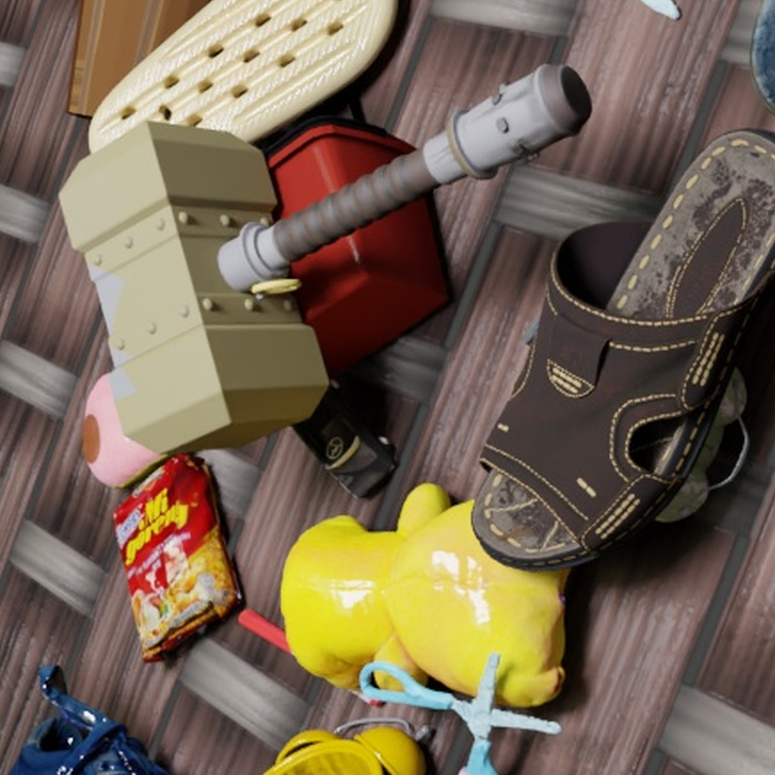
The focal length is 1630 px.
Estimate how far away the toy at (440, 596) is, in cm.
96.4
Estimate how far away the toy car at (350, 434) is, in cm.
106.2
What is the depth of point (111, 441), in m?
1.192
